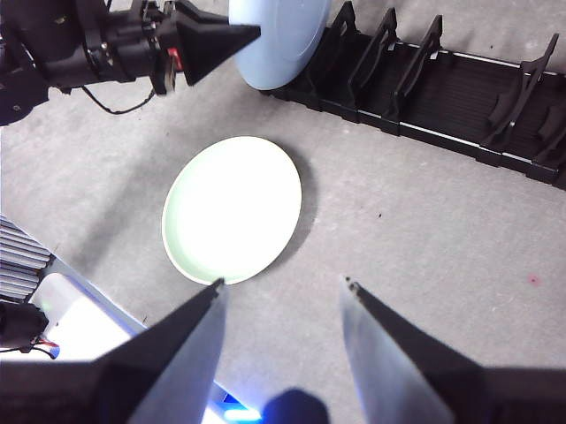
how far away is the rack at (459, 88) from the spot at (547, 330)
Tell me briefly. Roughly 0.270 m in a straight line.
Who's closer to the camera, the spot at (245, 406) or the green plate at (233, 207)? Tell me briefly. The spot at (245, 406), I think.
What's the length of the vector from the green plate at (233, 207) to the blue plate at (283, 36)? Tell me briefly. Somewhere around 0.224 m.
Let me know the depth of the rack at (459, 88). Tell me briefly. I'd say 0.459 m.
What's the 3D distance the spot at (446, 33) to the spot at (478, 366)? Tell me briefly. Looks like 0.520 m.
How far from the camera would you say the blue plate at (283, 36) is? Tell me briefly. Somewhere near 0.407 m.
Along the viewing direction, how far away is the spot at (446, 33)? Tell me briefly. 0.500 m.
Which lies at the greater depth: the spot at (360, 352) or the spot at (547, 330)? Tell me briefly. I think the spot at (547, 330).
